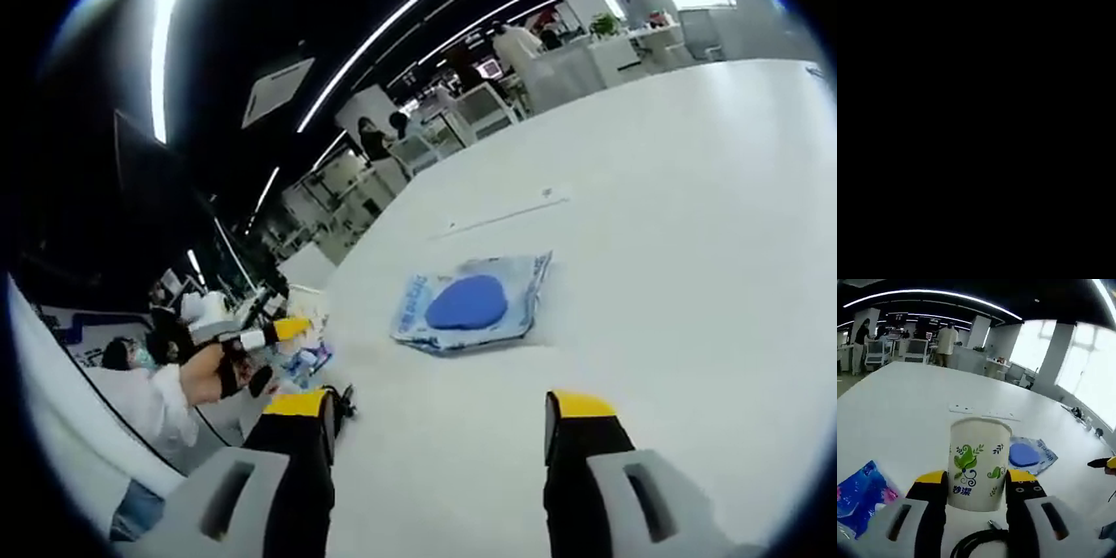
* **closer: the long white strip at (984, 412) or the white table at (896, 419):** the white table
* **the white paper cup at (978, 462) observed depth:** 3.6in
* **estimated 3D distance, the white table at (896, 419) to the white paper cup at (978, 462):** 11.1in
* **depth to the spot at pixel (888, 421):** 10.2in
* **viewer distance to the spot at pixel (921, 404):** 14.4in
